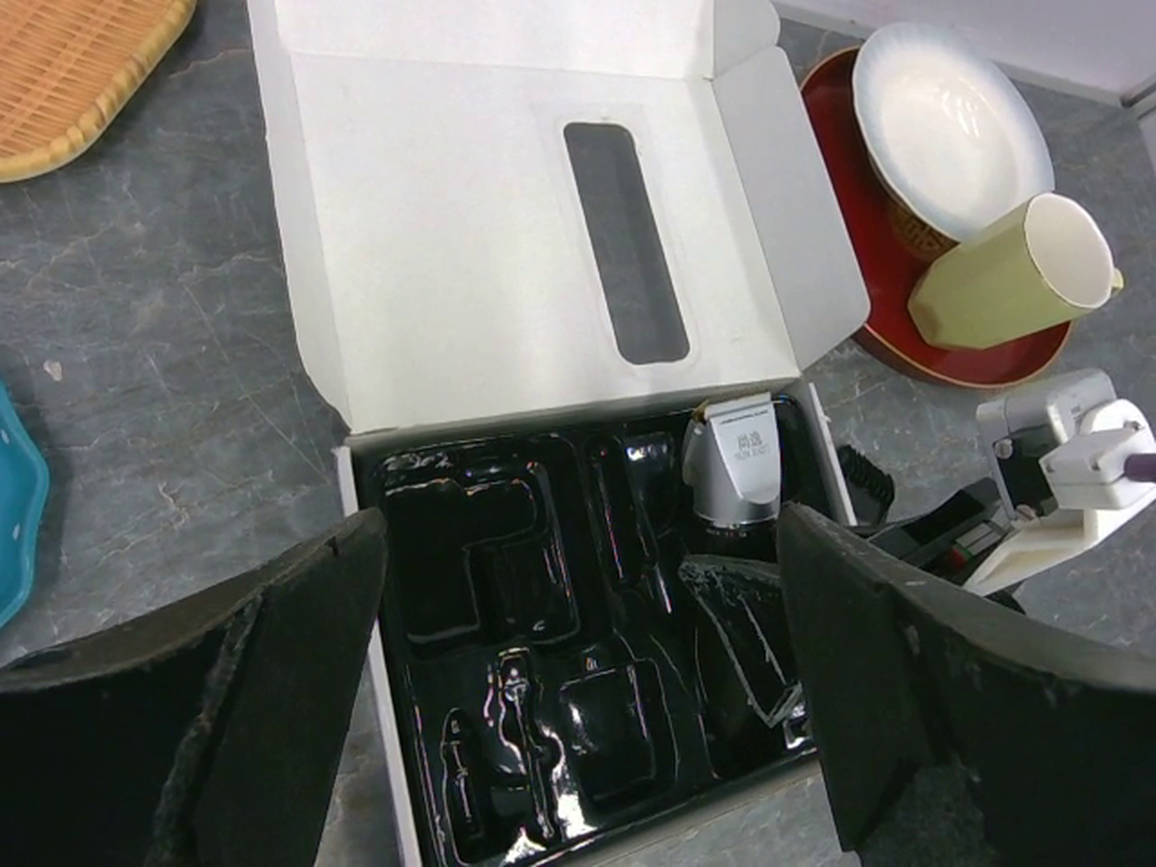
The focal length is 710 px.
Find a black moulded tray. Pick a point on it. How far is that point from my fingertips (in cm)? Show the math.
Where the fingertips would meet: at (579, 524), depth ~ 14.9 cm
Black moulded tray: at (548, 640), depth ~ 34.2 cm
Ahead = object depth - fingertip depth = 34.2 - 14.9 = 19.3 cm
Right of the fingertips ~ -1.7 cm
Down from the fingertips ~ 8.0 cm
Total distance = sqrt(ahead**2 + right**2 + down**2) = sqrt(19.3**2 + (-1.7)**2 + 8.0**2) = 21.0 cm
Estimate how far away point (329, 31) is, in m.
0.364
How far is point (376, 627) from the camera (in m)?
0.304
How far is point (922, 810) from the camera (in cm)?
8.5
